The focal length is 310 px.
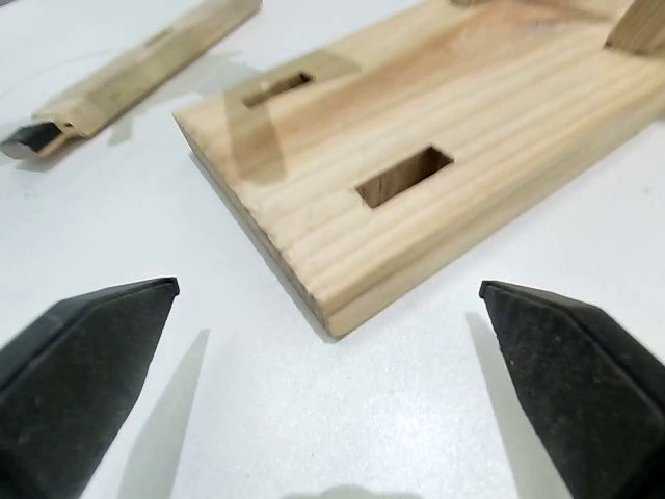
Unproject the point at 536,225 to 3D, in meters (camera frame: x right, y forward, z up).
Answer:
(0.080, 0.123, 0.017)

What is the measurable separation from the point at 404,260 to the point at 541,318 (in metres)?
0.041

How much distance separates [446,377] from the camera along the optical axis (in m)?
0.101

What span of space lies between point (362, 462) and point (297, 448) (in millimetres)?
19

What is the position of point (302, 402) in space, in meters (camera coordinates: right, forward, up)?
(-0.009, 0.102, -0.044)

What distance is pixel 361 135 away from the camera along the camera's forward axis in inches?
5.14

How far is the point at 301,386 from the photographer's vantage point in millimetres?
105

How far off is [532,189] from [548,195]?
0.058 ft

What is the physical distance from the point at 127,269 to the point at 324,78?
0.132m

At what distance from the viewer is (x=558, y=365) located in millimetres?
67

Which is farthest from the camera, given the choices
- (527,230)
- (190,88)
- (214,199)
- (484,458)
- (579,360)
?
(190,88)

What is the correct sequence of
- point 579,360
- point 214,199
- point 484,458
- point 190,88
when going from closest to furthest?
point 579,360 < point 484,458 < point 214,199 < point 190,88

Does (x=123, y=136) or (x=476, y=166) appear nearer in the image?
(x=476, y=166)

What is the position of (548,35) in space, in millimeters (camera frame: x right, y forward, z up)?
(107, 153, 114)

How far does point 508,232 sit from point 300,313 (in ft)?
0.285

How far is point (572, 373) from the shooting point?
0.208ft

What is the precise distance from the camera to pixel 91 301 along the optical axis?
6.8 cm

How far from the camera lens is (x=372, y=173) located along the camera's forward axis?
0.384 feet

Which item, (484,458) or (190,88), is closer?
(484,458)

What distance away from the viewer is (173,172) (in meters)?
0.177

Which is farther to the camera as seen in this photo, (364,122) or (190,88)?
(190,88)

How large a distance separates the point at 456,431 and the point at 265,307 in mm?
77

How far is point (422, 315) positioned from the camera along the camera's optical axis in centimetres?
11.3
